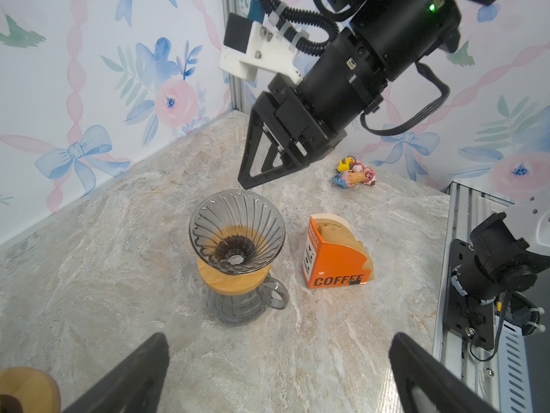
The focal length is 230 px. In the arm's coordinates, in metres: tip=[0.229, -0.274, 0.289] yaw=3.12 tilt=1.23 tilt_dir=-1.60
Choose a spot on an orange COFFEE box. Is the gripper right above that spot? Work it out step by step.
Orange COFFEE box: at (335, 264)
Going straight down, the gripper lands: below the picture
Gap right in the picture ~ 0.098 m
Gap up in the picture ~ 0.169 m
Picture right, in the arm's axes = (cos(yaw), sin(yaw)) = (cos(3.12), sin(3.12)) = (-1.000, 0.022)
Picture up, in the arm's axes = (-sin(yaw), cos(yaw)) = (-0.022, -1.000)
Move = gap right * picture right + gap up * picture up = 0.098 * (-1.000, 0.022) + 0.169 * (-0.022, -1.000) = (-0.102, -0.167) m
Goal = tip + move = (0.229, -0.274) + (-0.102, -0.167) = (0.127, -0.441) m
Length of the move = sqrt((-0.102)**2 + (-0.167)**2) = 0.196 m
Lined up (within 0.02 m)? 0.196 >= 0.02, so no
